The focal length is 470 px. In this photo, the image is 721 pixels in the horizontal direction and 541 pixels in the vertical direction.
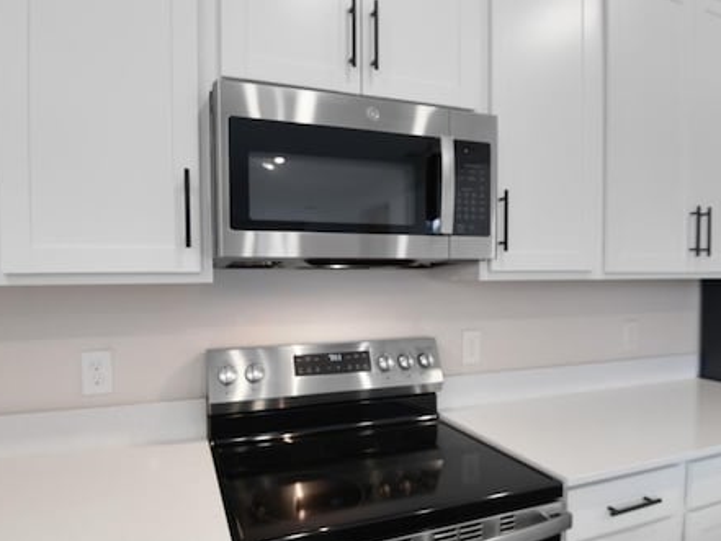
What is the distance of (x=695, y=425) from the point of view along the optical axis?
1504 millimetres

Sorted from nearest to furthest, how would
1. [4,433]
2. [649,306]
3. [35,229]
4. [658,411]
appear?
[35,229] < [4,433] < [658,411] < [649,306]

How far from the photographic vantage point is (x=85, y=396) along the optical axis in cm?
127

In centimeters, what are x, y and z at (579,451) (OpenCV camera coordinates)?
(59, 49, 127)

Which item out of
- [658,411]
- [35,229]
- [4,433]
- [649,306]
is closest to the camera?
[35,229]

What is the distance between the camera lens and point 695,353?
2.22 metres

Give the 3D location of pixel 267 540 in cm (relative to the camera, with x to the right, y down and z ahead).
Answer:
(-17, 49, 83)

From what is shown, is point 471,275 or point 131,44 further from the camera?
point 471,275

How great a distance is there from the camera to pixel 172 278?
3.65 ft

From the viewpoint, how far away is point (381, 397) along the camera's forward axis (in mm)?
1497

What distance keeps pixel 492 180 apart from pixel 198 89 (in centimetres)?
81

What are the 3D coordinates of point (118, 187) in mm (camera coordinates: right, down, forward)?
(-547, -186, 1057)

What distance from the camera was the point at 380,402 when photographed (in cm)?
150

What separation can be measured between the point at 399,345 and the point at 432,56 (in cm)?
86

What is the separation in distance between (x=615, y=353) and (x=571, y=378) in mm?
283

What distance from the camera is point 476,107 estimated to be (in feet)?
4.63

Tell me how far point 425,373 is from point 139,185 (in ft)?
3.34

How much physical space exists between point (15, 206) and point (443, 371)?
135cm

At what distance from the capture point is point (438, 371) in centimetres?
157

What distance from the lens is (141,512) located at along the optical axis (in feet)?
3.00

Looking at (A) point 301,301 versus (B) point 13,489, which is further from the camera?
(A) point 301,301

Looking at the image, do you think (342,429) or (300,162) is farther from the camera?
(342,429)

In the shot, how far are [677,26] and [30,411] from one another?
2.38m
